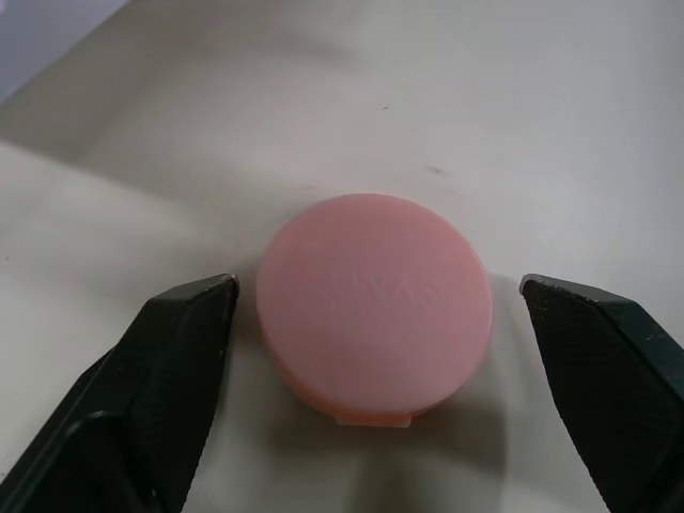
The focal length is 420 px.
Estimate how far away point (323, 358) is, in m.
0.083
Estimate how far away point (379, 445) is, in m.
0.088
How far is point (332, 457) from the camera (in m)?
0.087
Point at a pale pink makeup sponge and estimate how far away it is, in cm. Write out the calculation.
Pixel: (374, 298)
Endpoints: (308, 209), (438, 402)
Span in the image = sqrt((438 - 308)^2 + (402 - 209)^2) = 233 px
Real span ≈ 4.7 cm
Depth = focal length * real span / span in the image = 420 * 4.7 / 233 = 8.5 cm
